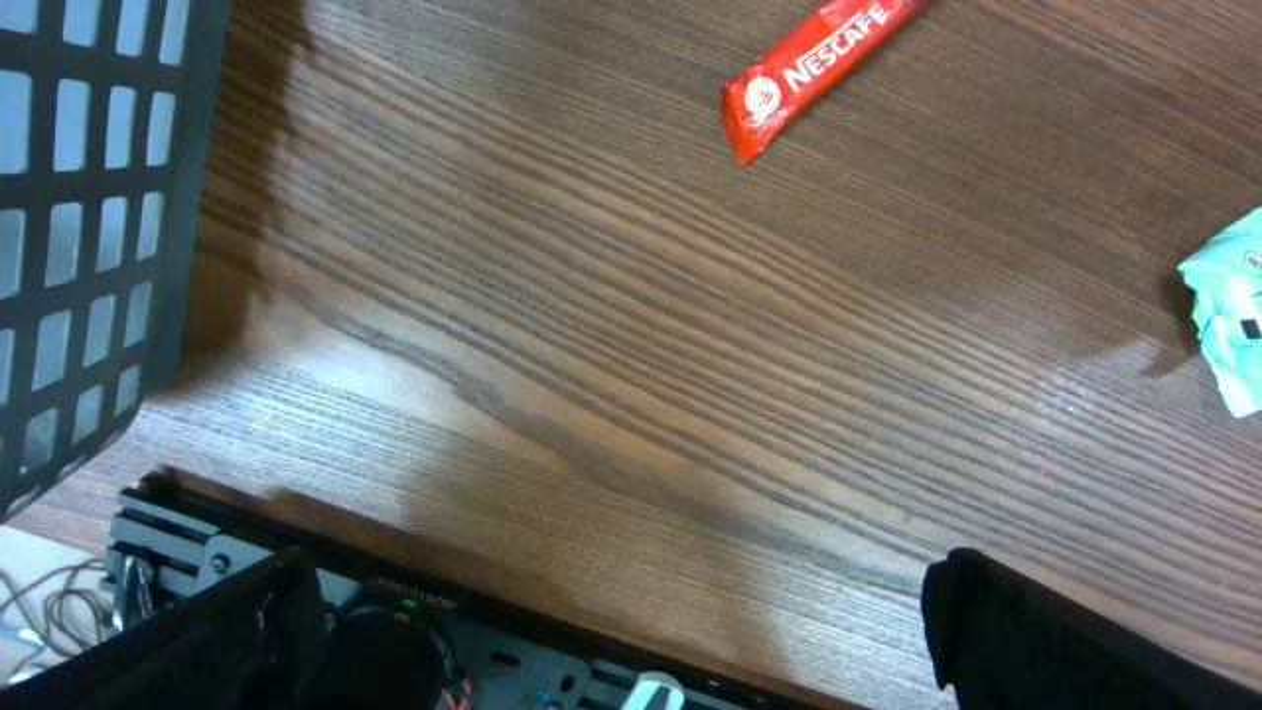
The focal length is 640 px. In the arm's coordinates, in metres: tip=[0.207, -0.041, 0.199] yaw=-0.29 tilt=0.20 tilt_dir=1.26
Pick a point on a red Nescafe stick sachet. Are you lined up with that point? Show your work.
Red Nescafe stick sachet: pixel (777, 79)
Where the gripper would land: (629, 312)
Error right in the picture ≈ 0.060 m
Error up in the picture ≈ 0.102 m
Picture right, in the arm's axes = (cos(yaw), sin(yaw)) = (cos(-0.29), sin(-0.29)) = (0.958, -0.286)
Picture up, in the arm's axes = (-sin(yaw), cos(yaw)) = (0.286, 0.958)
Move = error right × picture right + error up × picture up = 0.060 × (0.958, -0.286) + 0.102 × (0.286, 0.958) = (0.087, 0.081) m
Target = tip + move = (0.207, -0.041) + (0.087, 0.081) = (0.294, 0.040) m
Length of the move = √(0.087² + 0.081²) = 0.119 m
Lined up (within 0.02 m)? 0.119 ≥ 0.02, so no
